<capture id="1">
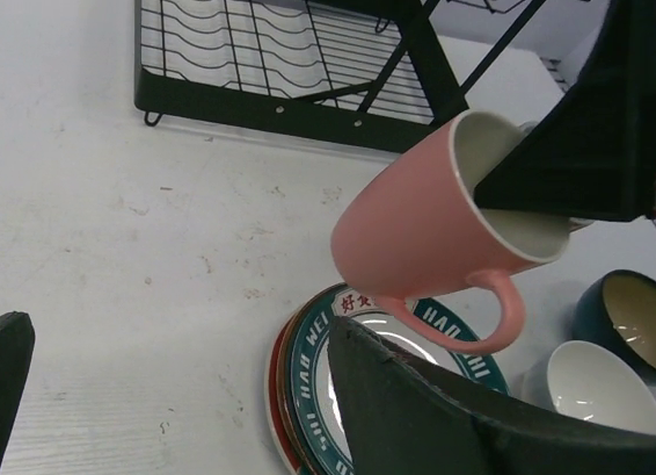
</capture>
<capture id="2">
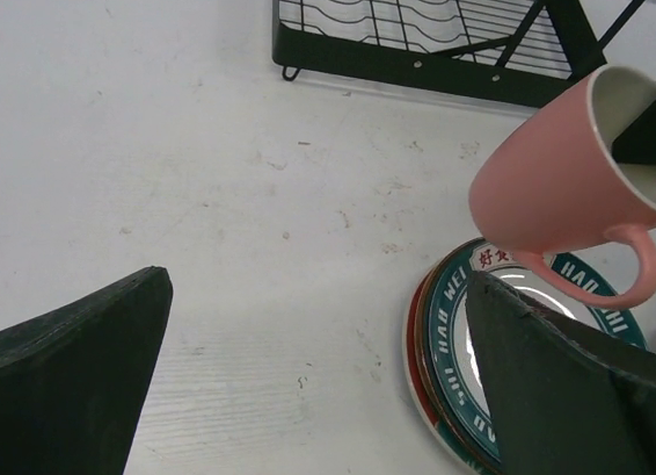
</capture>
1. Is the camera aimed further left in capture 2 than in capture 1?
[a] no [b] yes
[b]
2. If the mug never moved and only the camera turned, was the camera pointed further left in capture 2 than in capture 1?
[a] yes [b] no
[a]
